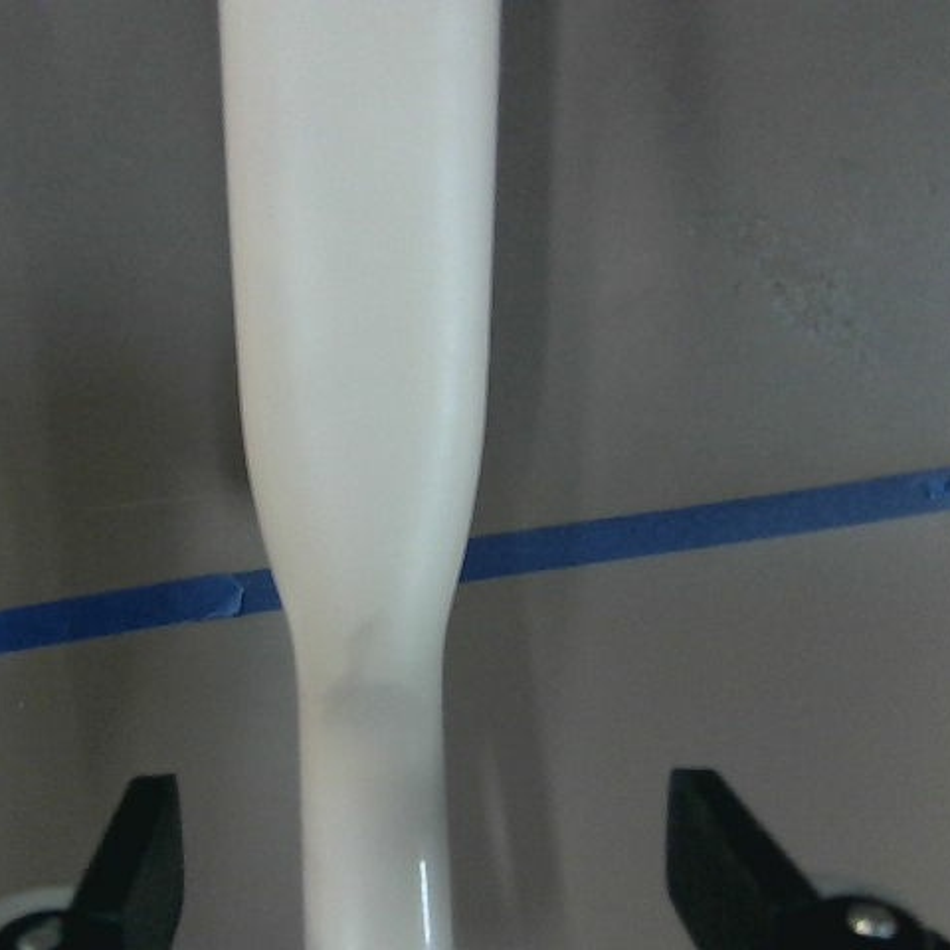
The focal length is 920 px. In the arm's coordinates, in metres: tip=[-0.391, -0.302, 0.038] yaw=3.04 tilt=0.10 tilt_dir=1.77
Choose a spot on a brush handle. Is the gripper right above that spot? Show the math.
Brush handle: pixel (357, 99)
Going straight down, the gripper lands at: (419, 807)
Gap right in the picture ≈ -0.010 m
Gap up in the picture ≈ 0.114 m
Picture right, in the arm's axes = (cos(yaw), sin(yaw)) = (cos(3.04), sin(3.04)) = (-0.995, 0.101)
Picture up, in the arm's axes = (-sin(yaw), cos(yaw)) = (-0.101, -0.995)
Move = gap right × picture right + gap up × picture up = -0.010 × (-0.995, 0.101) + 0.114 × (-0.101, -0.995) = (-0.002, -0.114) m
Target = tip + move = (-0.391, -0.302) + (-0.002, -0.114) = (-0.393, -0.416) m
Length of the move = √((-0.002)² + (-0.114)²) = 0.114 m
Lined up (within 0.02 m)? 0.114 ≥ 0.02, so no
